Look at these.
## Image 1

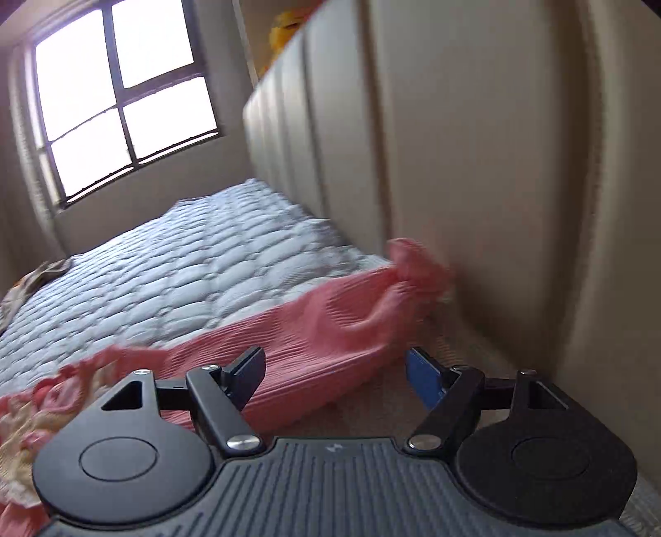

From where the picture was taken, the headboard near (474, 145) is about 15.1 cm away.
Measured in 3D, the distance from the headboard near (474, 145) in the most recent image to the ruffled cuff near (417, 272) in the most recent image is 8.2 cm.
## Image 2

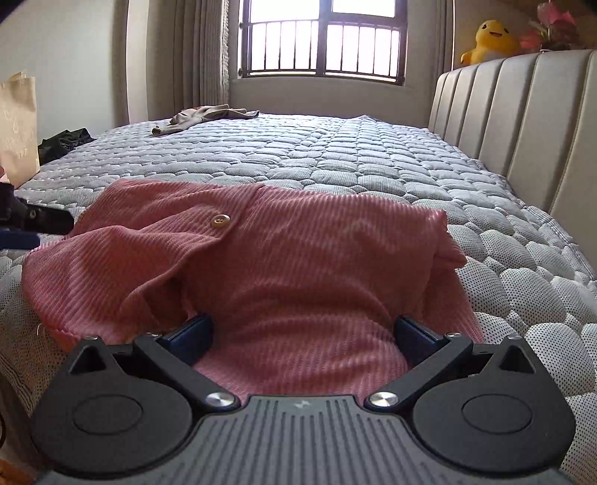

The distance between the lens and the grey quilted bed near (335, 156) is 50.5 cm.
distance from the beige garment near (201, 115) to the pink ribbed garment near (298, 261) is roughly 122.4 cm
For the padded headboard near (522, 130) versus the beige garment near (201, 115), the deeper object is the beige garment.
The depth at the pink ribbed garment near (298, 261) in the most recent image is 14.8 cm.
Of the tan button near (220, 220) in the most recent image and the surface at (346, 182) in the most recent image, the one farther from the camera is the surface at (346, 182) in the most recent image.
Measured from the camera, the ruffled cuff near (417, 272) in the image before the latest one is 17.3 cm away.
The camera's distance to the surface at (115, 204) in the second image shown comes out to 18.8 cm.
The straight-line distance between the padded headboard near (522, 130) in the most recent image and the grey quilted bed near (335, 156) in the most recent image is 40.5 cm.
